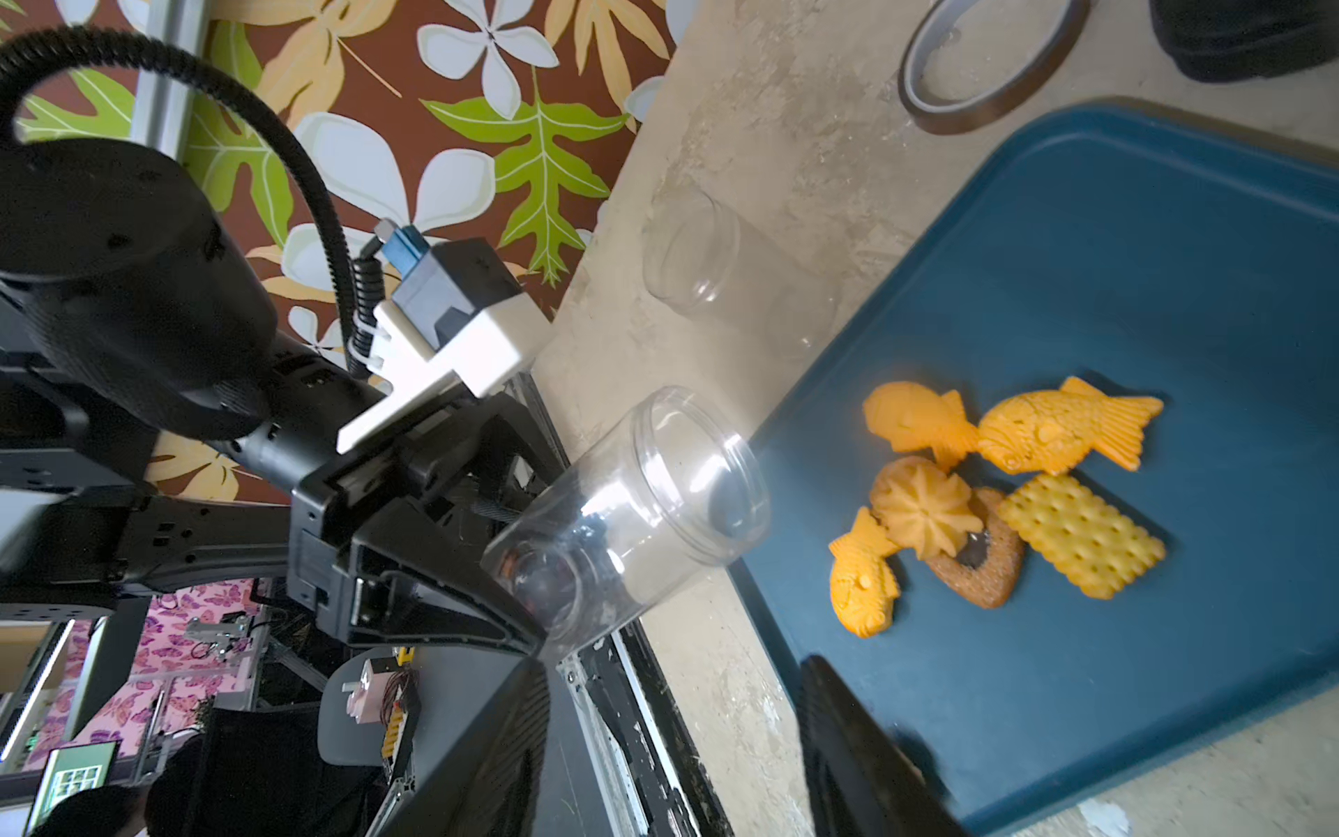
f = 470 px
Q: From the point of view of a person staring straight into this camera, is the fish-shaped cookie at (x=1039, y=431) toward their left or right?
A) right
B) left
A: B
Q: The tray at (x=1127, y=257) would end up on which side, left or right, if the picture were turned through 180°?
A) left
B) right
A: A
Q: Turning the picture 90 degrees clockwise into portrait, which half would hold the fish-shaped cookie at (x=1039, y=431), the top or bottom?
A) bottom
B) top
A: A
